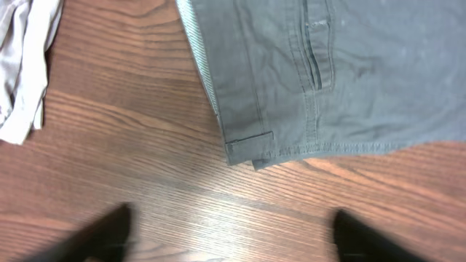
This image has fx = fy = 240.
Operator: When the pale beige cloth @ <30, 17> is dragged toward the photo's centre, which side of it trails, left or right?
Robot: left
Operator: Is more or less of the pale beige cloth @ <30, 17> found on the photo's right half than on its left half?
Robot: less
